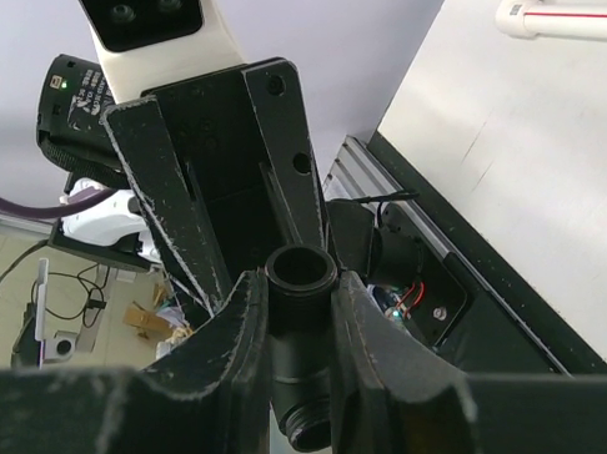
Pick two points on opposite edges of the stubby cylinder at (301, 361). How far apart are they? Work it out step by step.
True span ≈ 6.5 cm
Edges: (301, 246), (301, 450)
Span in pixels = 450 − 246 = 204 px
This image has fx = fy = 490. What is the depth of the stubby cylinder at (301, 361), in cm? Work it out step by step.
Distance = focal length × true span / span in pixels = 490 × 6.5 / 204 = 15.6 cm
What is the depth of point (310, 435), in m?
0.15
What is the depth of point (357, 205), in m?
0.49
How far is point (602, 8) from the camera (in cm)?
38.9
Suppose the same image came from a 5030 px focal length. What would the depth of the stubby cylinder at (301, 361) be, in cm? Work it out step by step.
Distance = focal length × true span / span in pixels = 5030 × 6.5 / 204 = 160.3 cm
